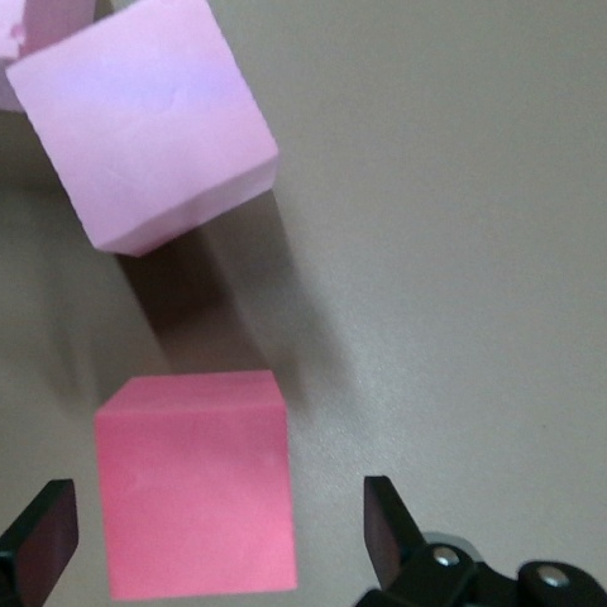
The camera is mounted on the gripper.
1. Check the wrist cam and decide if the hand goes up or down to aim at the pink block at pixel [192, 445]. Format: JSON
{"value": "up"}
